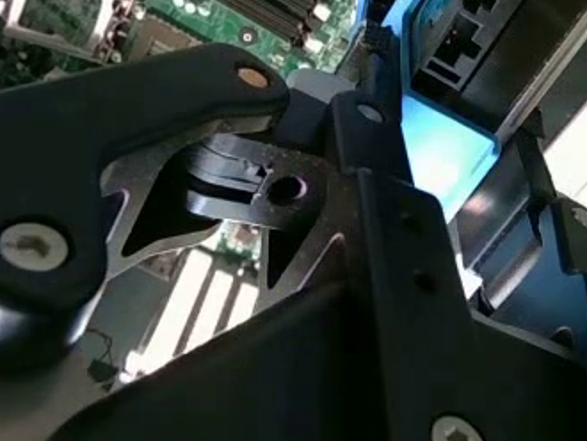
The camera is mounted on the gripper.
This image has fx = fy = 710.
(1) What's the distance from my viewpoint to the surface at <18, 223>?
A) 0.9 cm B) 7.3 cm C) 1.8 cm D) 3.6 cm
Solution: B
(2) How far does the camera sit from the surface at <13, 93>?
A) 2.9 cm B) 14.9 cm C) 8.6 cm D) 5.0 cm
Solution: C
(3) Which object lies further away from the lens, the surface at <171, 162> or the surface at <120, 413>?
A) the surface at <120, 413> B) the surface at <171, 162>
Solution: B
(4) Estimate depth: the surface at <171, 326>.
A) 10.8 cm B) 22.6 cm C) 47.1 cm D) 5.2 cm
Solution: C
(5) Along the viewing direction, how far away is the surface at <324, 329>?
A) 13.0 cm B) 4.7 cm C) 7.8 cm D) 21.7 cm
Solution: C
